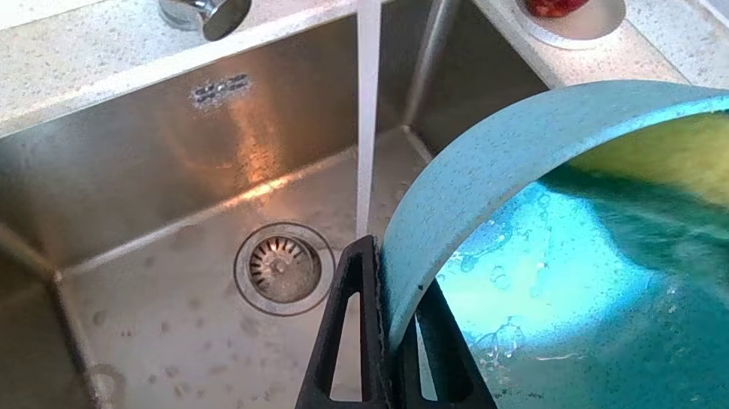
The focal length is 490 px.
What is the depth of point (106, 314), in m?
0.539
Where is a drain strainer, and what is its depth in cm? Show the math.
Position in the image: (285, 256)
Endpoints: (275, 314), (291, 223)
Apparent size = sqrt((291 - 275)^2 + (314 - 223)^2) = 92 px
Physical size: about 11.4 cm
Distance from the camera = focal length * physical size / apparent size = 490 * 11.4 / 92 = 60.7 cm
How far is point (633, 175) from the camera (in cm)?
13.6
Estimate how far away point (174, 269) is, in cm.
56.2
